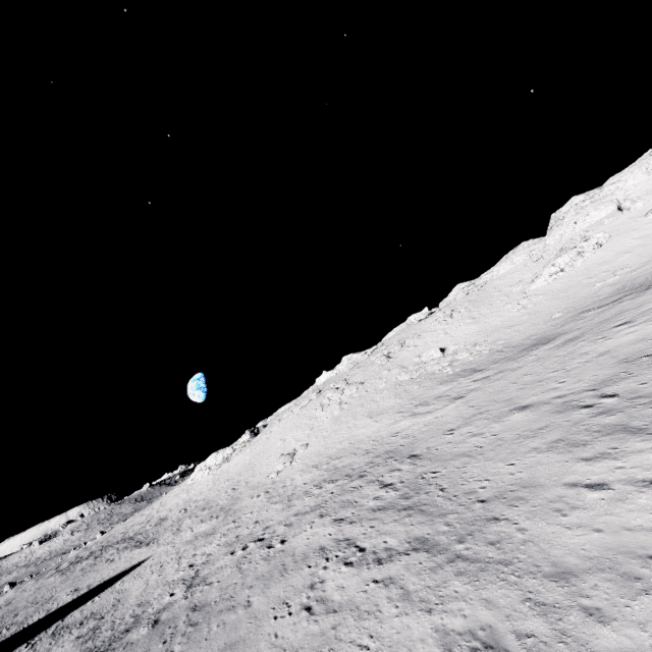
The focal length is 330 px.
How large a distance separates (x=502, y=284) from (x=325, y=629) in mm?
53940

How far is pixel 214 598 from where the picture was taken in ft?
50.8

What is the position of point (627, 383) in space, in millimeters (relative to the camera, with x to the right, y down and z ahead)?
(13390, 2560, 14500)

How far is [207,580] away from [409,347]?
37.2 m

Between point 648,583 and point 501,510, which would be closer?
point 648,583

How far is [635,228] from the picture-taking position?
41.9 m

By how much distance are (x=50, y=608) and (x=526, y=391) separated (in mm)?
40995

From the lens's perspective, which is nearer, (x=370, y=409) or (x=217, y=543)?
(x=217, y=543)

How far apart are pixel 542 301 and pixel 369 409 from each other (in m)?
25.4

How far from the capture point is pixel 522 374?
22859 mm

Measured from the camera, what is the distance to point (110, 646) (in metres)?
16.4

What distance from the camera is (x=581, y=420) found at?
541 inches

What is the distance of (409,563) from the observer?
10961 mm

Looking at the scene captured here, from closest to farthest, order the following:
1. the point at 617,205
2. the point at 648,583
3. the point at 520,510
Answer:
the point at 648,583, the point at 520,510, the point at 617,205

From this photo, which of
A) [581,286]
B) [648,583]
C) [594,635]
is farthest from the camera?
[581,286]

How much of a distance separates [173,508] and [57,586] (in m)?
12.9

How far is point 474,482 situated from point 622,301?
24.2 m

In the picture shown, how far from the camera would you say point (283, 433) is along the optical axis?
46219 mm

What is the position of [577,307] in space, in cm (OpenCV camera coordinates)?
(2564, -192, 3328)

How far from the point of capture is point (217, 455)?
5194 cm

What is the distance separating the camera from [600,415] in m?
13.4

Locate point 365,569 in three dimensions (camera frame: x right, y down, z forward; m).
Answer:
(1.41, 8.79, 11.75)

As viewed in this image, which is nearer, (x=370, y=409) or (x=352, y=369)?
(x=370, y=409)
